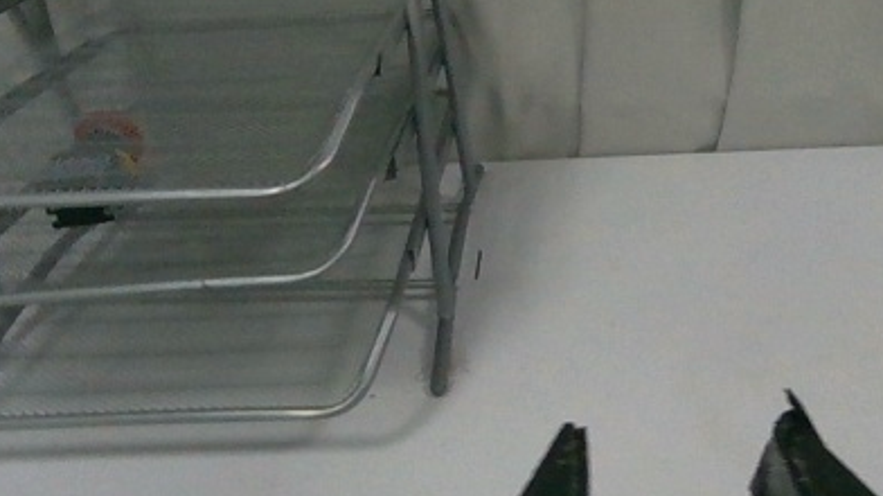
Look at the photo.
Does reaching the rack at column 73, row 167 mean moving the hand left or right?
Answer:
Looks like left.
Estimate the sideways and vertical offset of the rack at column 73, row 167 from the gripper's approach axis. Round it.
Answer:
It's 25 centimetres left and 12 centimetres down.
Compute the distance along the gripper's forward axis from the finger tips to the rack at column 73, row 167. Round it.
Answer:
I'd say 32 centimetres.
